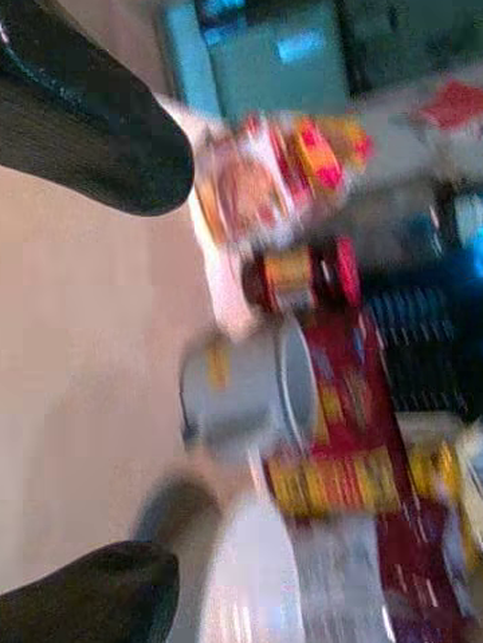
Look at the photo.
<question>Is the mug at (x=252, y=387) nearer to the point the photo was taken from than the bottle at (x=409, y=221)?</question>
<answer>Yes.</answer>
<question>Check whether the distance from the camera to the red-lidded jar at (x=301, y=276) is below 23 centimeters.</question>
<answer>No.</answer>
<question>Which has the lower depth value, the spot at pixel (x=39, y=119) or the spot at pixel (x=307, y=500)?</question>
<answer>The spot at pixel (x=39, y=119).</answer>
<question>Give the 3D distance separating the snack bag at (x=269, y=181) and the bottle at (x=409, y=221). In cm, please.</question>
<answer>16.4 centimeters.</answer>
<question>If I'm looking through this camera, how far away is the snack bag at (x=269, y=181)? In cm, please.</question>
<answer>44.3 centimeters.</answer>
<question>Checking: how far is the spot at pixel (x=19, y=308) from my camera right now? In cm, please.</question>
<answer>24.7 centimeters.</answer>
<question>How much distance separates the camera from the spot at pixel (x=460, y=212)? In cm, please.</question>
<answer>51.3 centimeters.</answer>
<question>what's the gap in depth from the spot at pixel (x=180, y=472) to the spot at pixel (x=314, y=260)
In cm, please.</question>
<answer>15.7 centimeters.</answer>
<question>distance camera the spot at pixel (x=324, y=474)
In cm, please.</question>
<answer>48.7 centimeters.</answer>
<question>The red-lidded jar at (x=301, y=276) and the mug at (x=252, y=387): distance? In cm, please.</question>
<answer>19.5 centimeters.</answer>
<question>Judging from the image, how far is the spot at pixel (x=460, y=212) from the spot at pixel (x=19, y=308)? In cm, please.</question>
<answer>41.5 centimeters.</answer>
